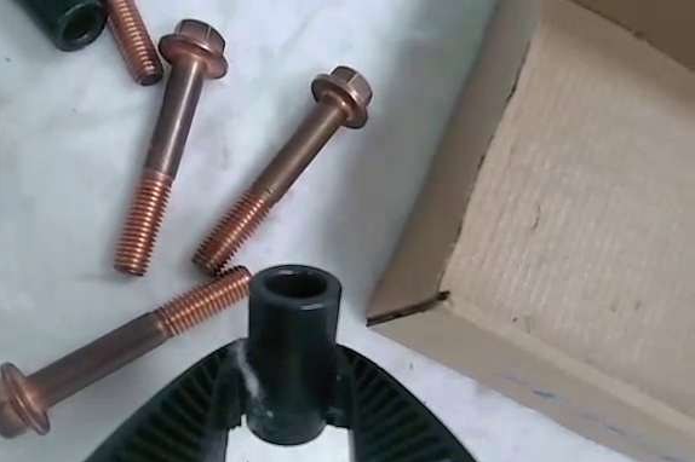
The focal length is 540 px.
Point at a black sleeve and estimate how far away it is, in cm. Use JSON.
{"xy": [293, 345], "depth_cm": 11.7}
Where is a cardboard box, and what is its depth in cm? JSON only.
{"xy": [574, 182], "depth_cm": 21.7}
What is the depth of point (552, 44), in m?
0.224
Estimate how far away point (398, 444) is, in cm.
10.1
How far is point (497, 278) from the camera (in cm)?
20.3
